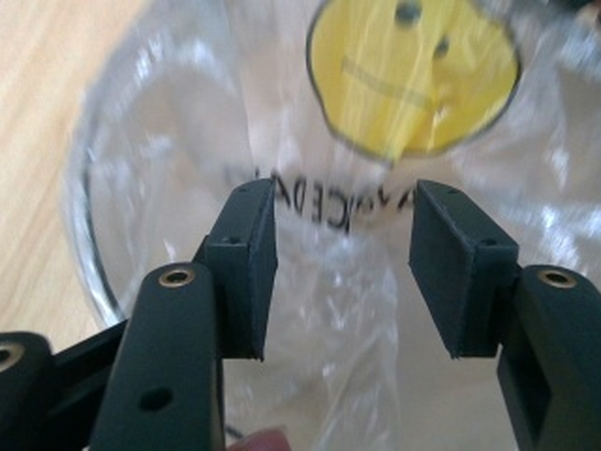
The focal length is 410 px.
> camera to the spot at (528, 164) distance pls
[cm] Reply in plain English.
The camera is 13.3 centimetres from the spot at (528, 164).
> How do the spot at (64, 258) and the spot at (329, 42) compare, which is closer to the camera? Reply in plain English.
The spot at (329, 42) is closer to the camera.
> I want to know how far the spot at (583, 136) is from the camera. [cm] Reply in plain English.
Roughly 12.6 centimetres from the viewpoint.
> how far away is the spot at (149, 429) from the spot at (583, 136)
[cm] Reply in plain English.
Estimated: 14.4 centimetres.
